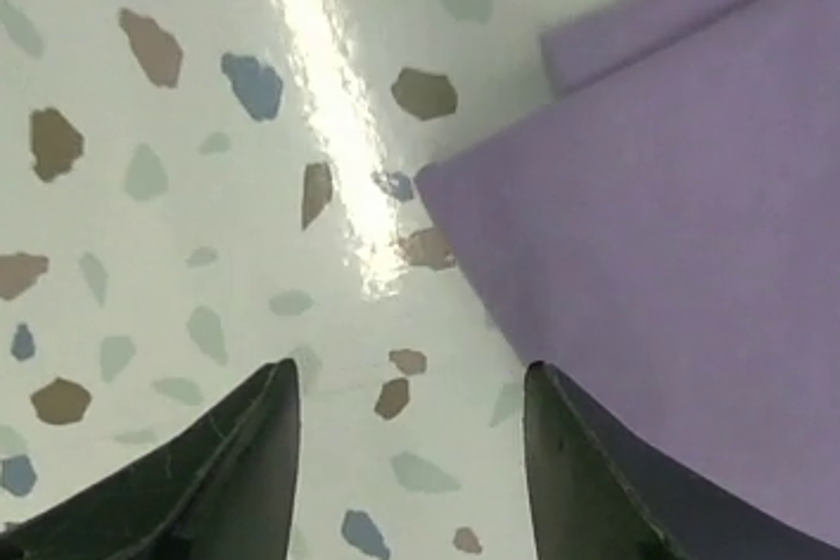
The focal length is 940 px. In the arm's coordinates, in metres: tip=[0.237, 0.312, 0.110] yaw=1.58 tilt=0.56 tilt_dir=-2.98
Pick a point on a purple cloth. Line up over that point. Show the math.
Purple cloth: pixel (834, 243)
Spot straight below the gripper: (445, 235)
Gap right in the image ~ 0.088 m
Gap up in the image ~ 0.003 m
Image right, in the arm's axes = (cos(yaw), sin(yaw)) = (cos(1.58), sin(1.58)) = (-0.009, 1.000)
Image up, in the arm's axes = (-sin(yaw), cos(yaw)) = (-1.000, -0.009)
Move = gap right * image right + gap up * image up = 0.088 * (-0.009, 1.000) + 0.003 * (-1.000, -0.009) = (-0.004, 0.088) m
Goal = tip + move = (0.237, 0.312) + (-0.004, 0.088) = (0.233, 0.400) m
Length of the move = sqrt((-0.004)**2 + 0.088**2) = 0.088 m
Already lined up (within 0.02 m)? 0.088 >= 0.02, so no
